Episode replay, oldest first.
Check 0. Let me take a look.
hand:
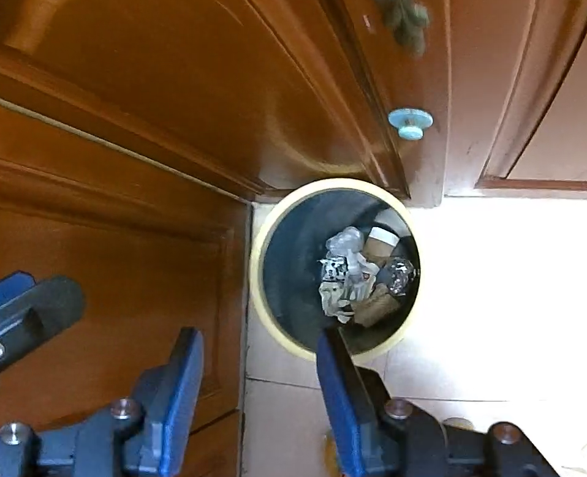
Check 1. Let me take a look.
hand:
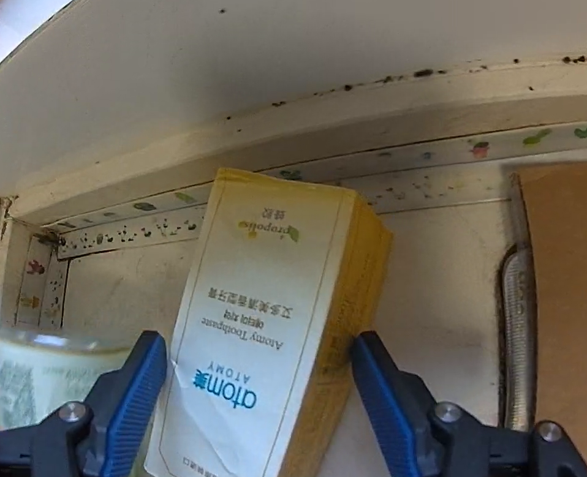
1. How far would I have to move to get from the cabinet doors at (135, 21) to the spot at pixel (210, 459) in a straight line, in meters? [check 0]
0.666 meters
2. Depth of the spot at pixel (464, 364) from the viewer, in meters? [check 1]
0.122 meters
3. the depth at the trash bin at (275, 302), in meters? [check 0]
0.536 meters
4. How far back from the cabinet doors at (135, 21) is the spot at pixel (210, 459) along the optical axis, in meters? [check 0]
0.411 meters
